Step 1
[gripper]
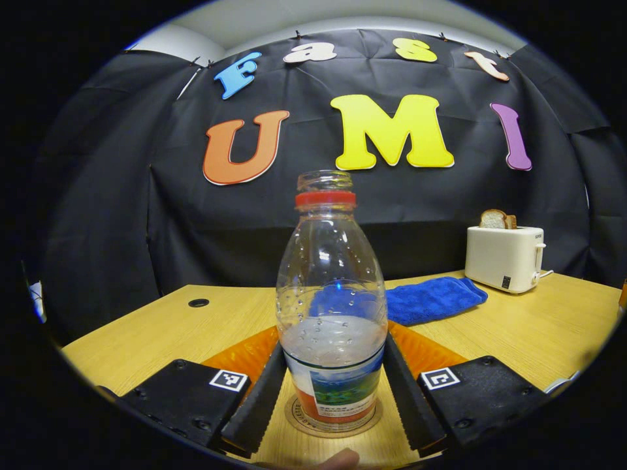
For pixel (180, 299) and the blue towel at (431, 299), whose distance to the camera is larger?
pixel (180, 299)
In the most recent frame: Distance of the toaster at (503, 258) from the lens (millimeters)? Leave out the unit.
288
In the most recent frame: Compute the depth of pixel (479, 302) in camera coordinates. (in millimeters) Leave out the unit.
259
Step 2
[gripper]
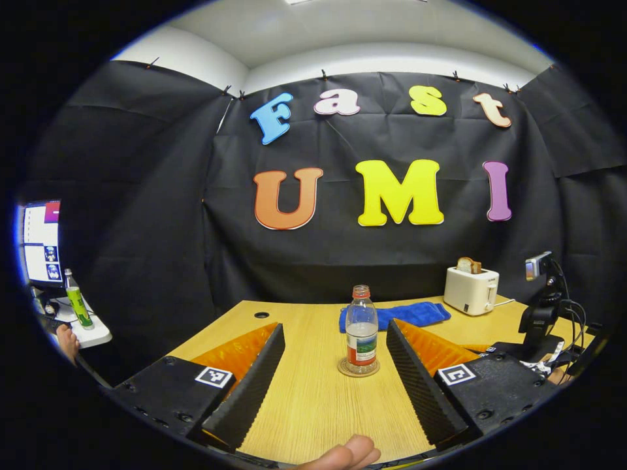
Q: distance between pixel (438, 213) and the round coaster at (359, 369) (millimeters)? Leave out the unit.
653
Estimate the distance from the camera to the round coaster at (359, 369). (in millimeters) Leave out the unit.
304
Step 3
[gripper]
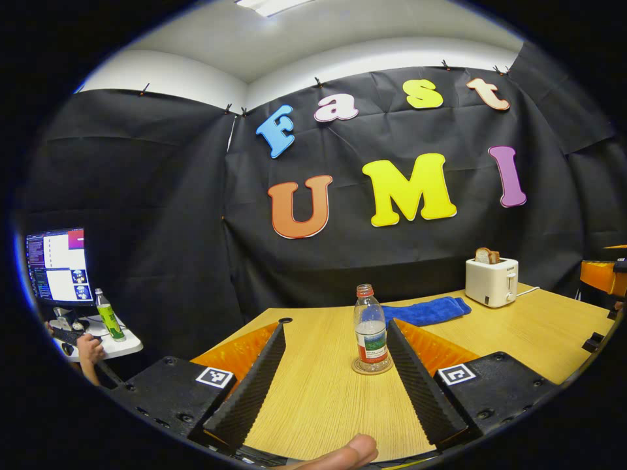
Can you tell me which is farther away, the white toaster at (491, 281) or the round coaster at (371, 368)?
white toaster
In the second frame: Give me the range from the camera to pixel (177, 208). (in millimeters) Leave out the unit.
706
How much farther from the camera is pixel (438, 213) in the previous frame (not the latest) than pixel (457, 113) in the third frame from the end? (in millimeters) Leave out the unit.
240
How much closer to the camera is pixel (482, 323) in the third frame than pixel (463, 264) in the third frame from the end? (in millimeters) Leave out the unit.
108
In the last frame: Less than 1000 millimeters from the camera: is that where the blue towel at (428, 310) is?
Yes
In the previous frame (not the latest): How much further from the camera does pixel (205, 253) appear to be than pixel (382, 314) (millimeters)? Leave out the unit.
259
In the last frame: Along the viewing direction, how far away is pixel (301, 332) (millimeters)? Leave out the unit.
551
